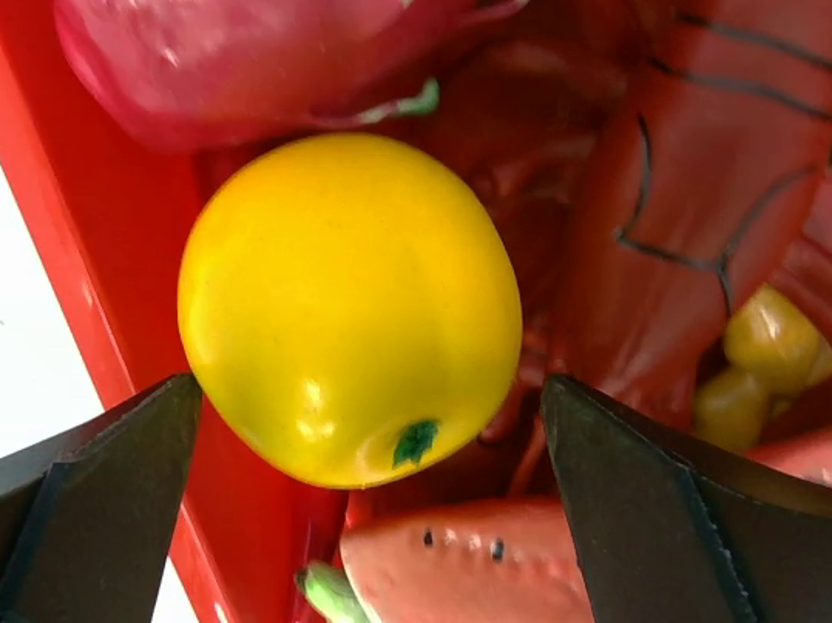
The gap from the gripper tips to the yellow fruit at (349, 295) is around 4cm.
